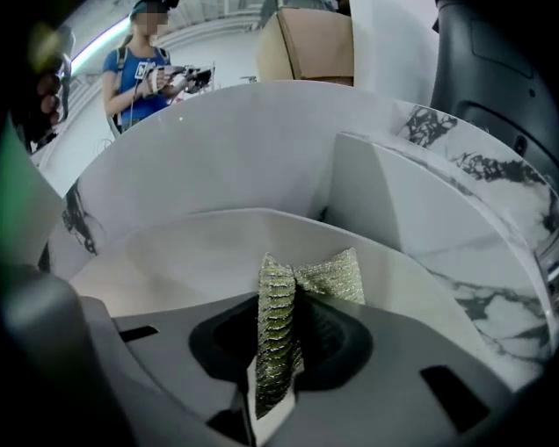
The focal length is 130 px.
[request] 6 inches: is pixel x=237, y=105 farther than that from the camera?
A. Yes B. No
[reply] B. No
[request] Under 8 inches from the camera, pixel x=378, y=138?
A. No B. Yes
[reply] B. Yes
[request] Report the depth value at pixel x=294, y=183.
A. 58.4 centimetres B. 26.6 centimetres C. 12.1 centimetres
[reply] C. 12.1 centimetres
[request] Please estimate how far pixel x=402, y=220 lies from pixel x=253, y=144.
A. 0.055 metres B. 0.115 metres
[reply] B. 0.115 metres
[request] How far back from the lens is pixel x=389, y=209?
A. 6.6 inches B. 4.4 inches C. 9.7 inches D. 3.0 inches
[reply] D. 3.0 inches
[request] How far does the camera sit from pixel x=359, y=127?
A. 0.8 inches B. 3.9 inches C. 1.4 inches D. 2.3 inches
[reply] B. 3.9 inches
